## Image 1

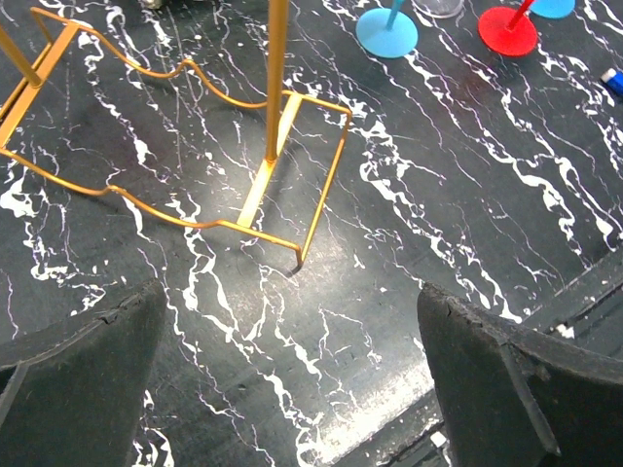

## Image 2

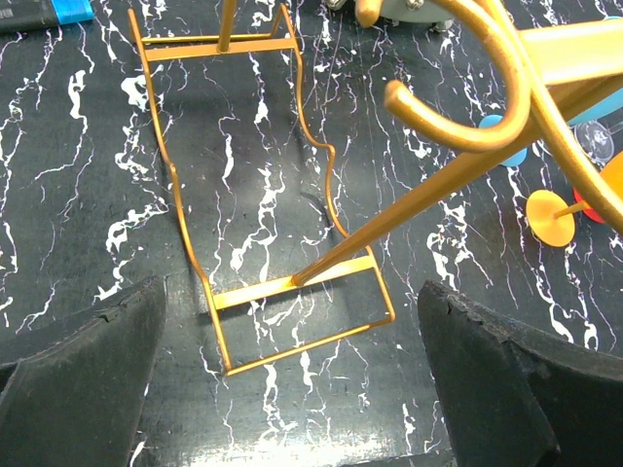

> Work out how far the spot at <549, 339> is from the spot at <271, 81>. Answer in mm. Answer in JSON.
{"result_mm": 424}
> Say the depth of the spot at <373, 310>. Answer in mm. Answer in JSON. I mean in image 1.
{"result_mm": 394}
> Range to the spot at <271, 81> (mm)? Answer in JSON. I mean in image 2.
{"result_mm": 460}
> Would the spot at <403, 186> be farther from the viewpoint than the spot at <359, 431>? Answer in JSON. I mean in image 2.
{"result": true}
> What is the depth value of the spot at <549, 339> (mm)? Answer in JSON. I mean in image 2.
{"result_mm": 94}
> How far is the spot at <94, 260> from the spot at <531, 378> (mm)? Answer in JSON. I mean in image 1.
{"result_mm": 385}
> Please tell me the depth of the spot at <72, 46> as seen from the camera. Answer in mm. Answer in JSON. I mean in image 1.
{"result_mm": 452}
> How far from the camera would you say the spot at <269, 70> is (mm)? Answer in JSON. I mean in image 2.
{"result_mm": 464}
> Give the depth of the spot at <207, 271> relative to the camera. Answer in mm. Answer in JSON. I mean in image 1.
{"result_mm": 388}
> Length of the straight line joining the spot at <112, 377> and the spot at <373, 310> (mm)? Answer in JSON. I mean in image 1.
{"result_mm": 311}
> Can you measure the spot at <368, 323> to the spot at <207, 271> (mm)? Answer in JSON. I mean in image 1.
{"result_mm": 156}
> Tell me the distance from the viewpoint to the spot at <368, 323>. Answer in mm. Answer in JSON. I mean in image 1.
{"result_mm": 389}
